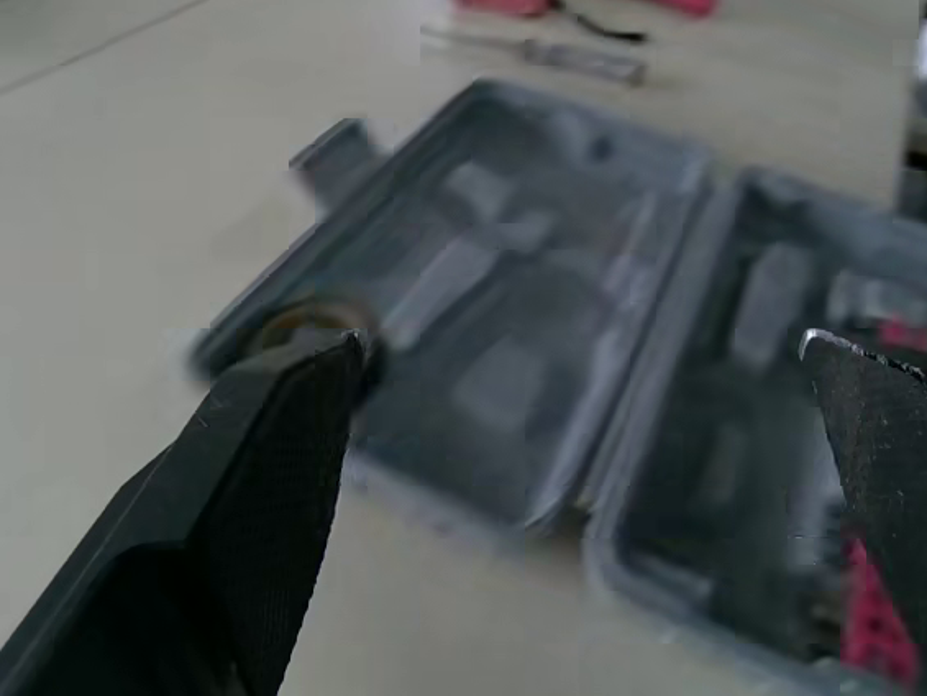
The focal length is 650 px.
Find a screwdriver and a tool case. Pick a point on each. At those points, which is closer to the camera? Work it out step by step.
Screwdriver: pixel (602, 64), depth ≈ 35.6 cm
Tool case: pixel (593, 314), depth ≈ 23.6 cm
Depths: 23.6 < 35.6
Closer to the camera: tool case
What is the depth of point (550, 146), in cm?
30.2
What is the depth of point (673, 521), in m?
0.18
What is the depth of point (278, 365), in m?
0.08
